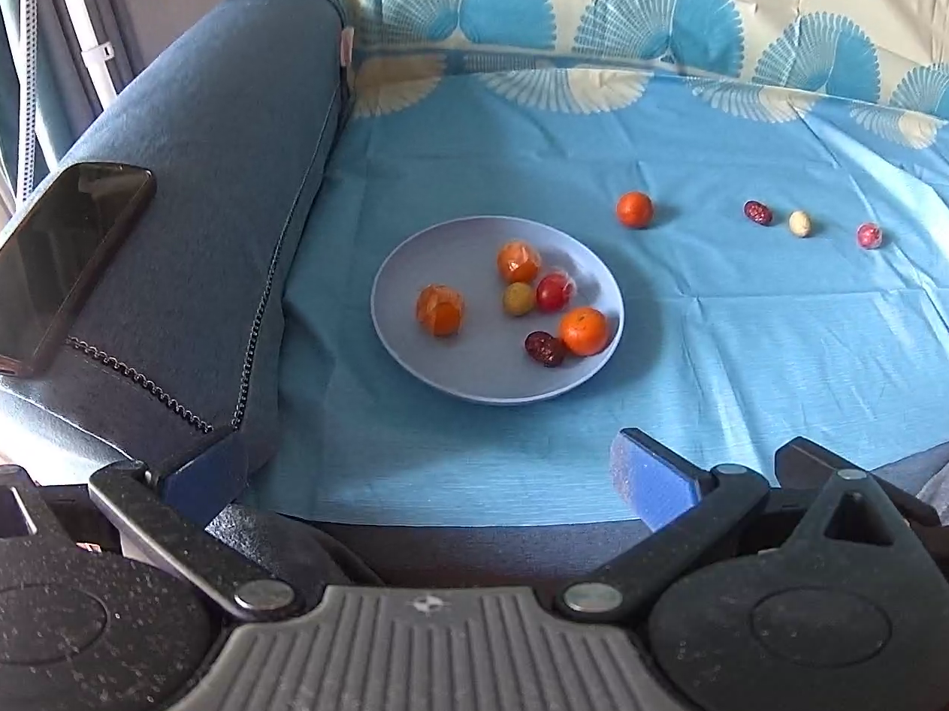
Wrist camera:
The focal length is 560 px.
Starting at the dark phone in the picture, which horizontal direction leads away from the dark date, right or left?
[A] left
[B] right
A
To pass between the dark date and the dark phone without going around either, which side of the dark phone should the fingers skim past, right or left?
[A] right
[B] left
A
